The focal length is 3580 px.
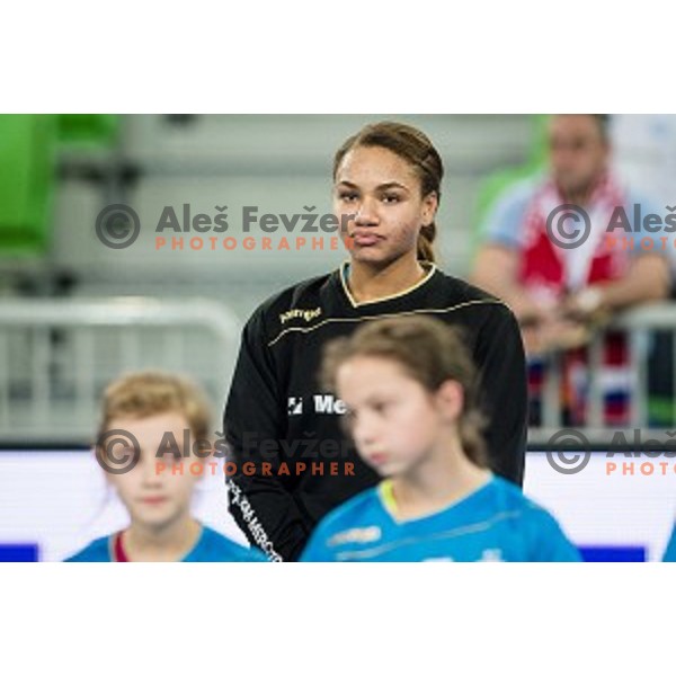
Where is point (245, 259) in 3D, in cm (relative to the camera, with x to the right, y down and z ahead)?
(-15, -12, 560)

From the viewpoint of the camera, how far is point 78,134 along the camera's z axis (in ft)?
18.7

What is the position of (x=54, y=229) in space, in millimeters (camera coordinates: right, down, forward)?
(-450, -173, 5680)

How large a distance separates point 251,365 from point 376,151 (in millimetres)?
388

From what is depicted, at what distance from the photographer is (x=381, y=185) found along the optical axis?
5.43 m

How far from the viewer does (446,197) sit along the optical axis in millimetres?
5512

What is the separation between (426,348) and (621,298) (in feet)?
1.81

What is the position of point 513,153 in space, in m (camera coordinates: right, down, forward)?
(0.28, -0.29, 5.65)

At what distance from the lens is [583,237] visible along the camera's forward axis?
5.64 m

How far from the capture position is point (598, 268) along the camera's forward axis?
18.6 feet

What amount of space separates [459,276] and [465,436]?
0.27 metres

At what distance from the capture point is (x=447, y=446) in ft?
17.7

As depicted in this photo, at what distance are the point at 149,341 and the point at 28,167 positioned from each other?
1.10ft

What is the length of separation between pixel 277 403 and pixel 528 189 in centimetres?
57

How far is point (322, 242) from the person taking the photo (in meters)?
5.55

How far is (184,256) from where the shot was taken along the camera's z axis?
563 cm

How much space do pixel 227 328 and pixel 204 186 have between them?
248mm

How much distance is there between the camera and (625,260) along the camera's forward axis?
5.66m
